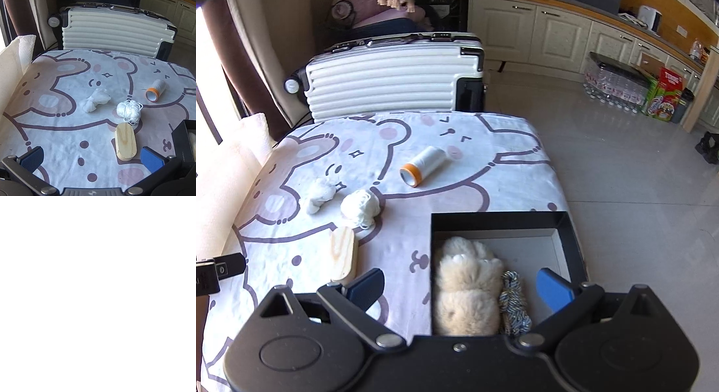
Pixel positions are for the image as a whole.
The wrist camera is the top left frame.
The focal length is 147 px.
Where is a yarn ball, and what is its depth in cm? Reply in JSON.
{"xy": [129, 110], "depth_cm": 36.1}
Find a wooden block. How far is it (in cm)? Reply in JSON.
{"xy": [125, 141], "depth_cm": 32.6}
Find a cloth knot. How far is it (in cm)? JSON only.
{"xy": [94, 101], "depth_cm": 38.4}
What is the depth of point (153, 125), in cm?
38.1
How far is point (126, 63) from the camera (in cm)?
54.7
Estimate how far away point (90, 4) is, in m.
0.504
